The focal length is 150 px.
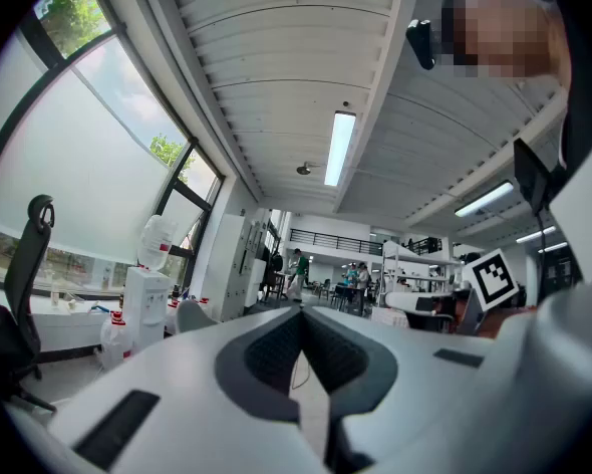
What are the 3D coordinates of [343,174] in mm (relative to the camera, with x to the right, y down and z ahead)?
(722, -959, 2141)

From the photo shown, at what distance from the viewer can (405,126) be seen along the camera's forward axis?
124.3 centimetres

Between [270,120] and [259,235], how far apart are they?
6.832ft

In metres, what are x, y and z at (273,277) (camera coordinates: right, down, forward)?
(-0.580, 1.040, 3.795)

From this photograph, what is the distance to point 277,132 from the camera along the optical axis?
1.80 m

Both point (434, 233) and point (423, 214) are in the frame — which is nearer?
point (423, 214)

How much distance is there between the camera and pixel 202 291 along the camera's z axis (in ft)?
6.77

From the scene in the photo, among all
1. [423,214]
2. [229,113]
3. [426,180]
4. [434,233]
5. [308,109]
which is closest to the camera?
[308,109]

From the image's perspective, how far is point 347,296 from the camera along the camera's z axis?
4.15 metres

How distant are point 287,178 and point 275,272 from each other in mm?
2374

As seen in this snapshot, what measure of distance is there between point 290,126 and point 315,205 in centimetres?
203.2

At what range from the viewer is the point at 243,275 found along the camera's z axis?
8.413 ft

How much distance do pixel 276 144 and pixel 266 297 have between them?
352.0 cm

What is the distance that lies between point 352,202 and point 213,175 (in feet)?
9.41

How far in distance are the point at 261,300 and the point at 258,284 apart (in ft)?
2.74

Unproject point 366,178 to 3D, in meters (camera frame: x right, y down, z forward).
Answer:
(1.206, -1.008, 2.339)

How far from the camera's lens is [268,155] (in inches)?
90.23

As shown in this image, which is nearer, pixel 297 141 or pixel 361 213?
pixel 297 141

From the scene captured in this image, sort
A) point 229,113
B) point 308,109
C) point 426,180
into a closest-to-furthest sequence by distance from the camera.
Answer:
1. point 308,109
2. point 229,113
3. point 426,180

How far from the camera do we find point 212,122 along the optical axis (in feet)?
4.98

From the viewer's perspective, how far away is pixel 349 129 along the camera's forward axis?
3.963 feet

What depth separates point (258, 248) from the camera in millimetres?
3190

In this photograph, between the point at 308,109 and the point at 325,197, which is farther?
the point at 325,197
